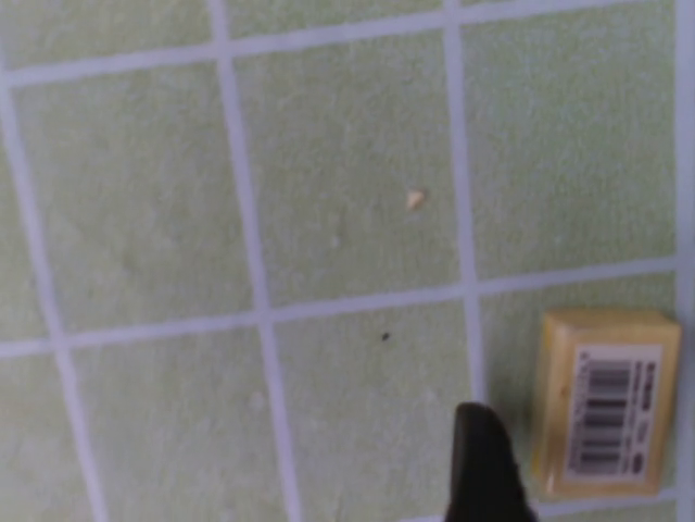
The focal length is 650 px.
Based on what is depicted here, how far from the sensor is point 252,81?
0.125m

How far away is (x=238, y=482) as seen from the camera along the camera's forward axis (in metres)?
0.147

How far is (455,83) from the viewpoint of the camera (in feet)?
0.416

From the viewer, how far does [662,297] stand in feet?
0.451

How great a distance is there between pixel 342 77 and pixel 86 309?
70 mm

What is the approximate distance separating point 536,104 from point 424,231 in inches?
1.28

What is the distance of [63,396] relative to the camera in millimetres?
141

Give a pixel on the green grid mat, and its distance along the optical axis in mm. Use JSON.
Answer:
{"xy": [348, 218], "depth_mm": 132}

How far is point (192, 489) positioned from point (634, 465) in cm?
9.5

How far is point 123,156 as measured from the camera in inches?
5.04

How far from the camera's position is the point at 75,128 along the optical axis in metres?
0.127

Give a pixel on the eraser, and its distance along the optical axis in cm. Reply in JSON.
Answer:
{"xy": [605, 396], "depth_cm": 13.2}

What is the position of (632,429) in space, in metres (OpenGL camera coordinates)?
(0.060, -0.033, -0.134)

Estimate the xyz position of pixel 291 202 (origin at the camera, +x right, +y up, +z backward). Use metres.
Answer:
(-0.009, 0.013, -0.131)

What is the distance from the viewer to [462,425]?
11.0cm

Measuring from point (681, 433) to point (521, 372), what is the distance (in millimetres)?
38
